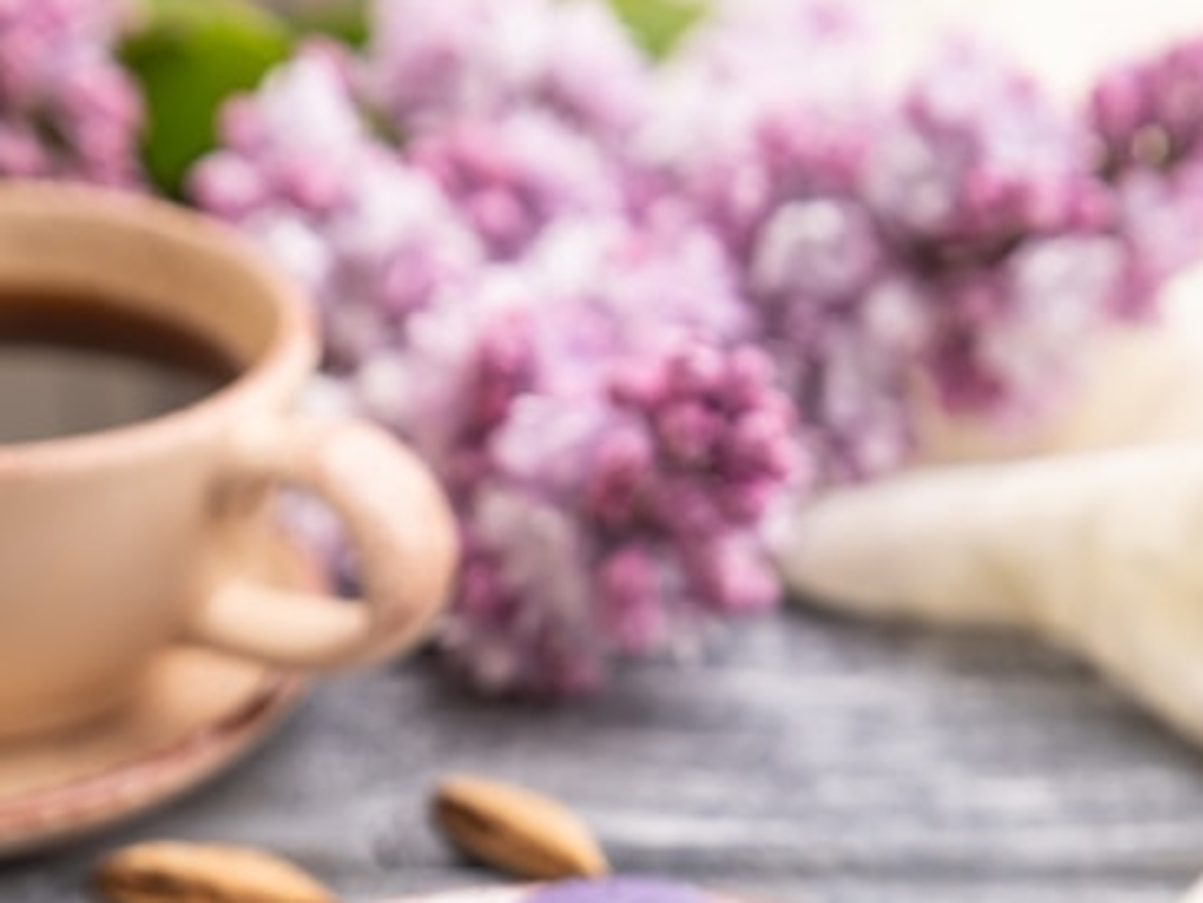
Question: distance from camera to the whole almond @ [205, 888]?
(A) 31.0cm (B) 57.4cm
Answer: (B)

